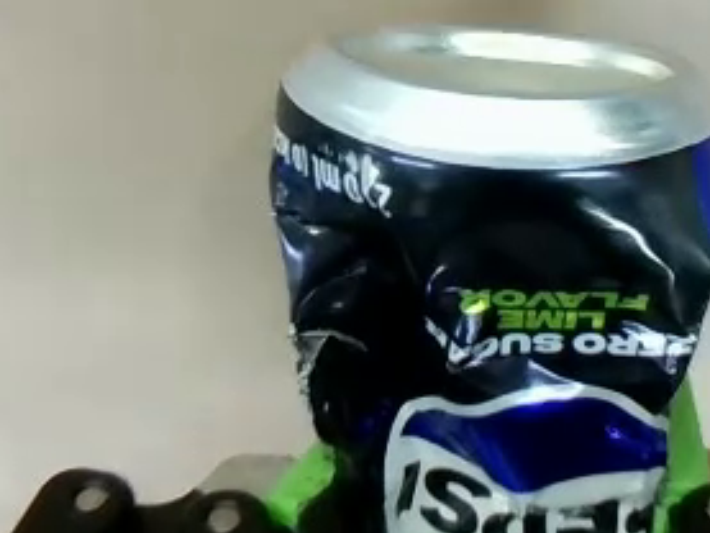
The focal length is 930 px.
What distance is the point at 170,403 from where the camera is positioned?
0.698 feet

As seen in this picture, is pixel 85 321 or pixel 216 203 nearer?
pixel 216 203

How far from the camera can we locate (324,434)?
127mm

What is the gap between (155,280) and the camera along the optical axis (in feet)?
0.620

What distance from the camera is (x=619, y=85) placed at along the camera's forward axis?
0.105 m

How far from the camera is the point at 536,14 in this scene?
0.148m

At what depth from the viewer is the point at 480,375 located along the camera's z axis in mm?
108

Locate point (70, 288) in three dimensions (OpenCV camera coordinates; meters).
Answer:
(-0.060, 0.005, 0.191)

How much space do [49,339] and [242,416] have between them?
4.7 cm

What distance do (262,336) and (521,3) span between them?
9.0 cm

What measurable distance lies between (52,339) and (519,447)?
125 mm

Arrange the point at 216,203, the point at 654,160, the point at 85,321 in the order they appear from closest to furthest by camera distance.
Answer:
1. the point at 654,160
2. the point at 216,203
3. the point at 85,321

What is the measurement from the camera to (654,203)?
0.099 metres

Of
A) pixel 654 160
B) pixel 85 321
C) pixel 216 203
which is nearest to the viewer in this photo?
pixel 654 160

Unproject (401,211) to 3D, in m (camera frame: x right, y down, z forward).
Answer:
(0.005, -0.006, 0.104)

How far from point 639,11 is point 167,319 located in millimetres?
114

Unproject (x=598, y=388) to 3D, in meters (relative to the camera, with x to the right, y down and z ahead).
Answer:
(0.029, 0.015, 0.108)

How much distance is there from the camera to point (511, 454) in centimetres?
11.2

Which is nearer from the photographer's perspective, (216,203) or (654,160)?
(654,160)

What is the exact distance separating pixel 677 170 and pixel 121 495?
7.9 cm

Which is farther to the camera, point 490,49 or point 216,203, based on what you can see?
point 216,203

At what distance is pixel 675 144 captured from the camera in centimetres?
9.9
